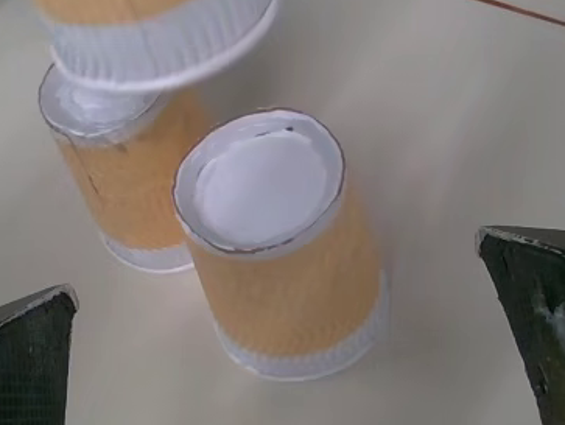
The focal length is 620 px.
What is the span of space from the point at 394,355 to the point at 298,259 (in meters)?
0.064

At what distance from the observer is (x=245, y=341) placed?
21.0cm

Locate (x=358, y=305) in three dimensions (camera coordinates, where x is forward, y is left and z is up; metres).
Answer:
(0.207, -0.025, -0.031)

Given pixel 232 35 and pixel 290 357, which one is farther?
pixel 290 357

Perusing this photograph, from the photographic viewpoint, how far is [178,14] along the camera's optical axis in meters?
0.152

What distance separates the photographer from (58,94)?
0.206 meters

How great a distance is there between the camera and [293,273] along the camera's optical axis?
180mm

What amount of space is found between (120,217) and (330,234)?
0.095 meters

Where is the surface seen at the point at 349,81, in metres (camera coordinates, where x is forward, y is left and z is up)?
(0.305, -0.032, 0.063)

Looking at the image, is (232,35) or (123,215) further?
(123,215)

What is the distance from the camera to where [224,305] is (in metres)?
0.197

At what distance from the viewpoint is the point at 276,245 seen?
0.172 m

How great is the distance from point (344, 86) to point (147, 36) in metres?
0.163

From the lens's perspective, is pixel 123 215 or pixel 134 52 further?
pixel 123 215

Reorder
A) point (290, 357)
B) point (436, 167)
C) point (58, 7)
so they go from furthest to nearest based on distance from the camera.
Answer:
1. point (436, 167)
2. point (290, 357)
3. point (58, 7)

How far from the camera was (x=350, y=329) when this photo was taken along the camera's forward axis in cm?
21.0

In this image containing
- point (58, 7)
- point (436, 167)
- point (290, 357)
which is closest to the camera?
point (58, 7)

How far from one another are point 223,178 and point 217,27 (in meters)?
0.045

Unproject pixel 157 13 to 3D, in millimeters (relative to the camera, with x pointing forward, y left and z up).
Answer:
(151, 31, 49)

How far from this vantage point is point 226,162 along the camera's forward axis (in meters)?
0.185

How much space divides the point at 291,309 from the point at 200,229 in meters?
0.040

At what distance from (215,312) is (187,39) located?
0.310ft

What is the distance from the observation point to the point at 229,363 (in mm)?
223
